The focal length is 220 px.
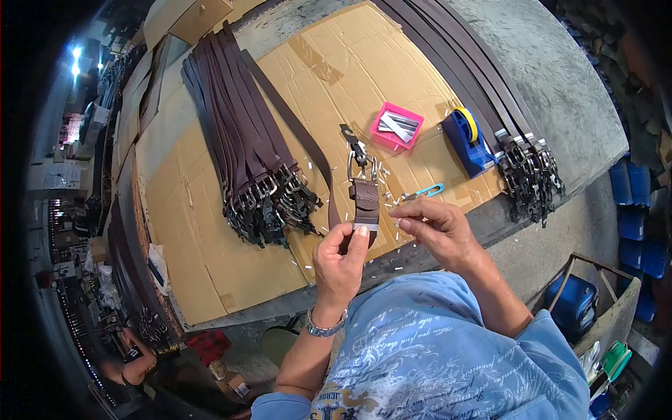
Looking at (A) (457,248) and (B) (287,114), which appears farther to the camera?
(B) (287,114)

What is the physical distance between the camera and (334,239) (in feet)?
0.905

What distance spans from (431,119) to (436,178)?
0.490ft

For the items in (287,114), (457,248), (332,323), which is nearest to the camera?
(457,248)

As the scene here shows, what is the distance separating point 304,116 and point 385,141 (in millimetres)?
236

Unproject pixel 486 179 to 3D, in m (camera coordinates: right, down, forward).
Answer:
(0.324, -0.091, 0.455)

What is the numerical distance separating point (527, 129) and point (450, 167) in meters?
0.270

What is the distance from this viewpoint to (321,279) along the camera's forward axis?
0.270m

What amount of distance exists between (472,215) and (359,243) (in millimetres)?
351

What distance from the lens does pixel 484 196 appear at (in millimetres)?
459

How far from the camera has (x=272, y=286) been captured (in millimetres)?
594

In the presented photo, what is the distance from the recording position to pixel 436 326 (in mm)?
282

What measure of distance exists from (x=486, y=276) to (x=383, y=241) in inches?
11.81

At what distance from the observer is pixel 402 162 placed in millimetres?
494

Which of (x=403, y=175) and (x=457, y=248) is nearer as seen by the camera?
(x=457, y=248)

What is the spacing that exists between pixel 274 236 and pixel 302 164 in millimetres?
216

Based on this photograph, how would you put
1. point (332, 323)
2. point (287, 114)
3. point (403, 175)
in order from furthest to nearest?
point (287, 114), point (403, 175), point (332, 323)

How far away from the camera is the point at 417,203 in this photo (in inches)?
10.01

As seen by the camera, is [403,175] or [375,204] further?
[403,175]

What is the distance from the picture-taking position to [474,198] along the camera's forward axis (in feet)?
1.520

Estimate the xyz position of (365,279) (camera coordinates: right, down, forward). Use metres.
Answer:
(0.027, 0.164, 0.544)

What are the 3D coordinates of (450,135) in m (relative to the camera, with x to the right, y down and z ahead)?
(0.228, -0.196, 0.456)

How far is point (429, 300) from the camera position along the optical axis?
13.54 inches
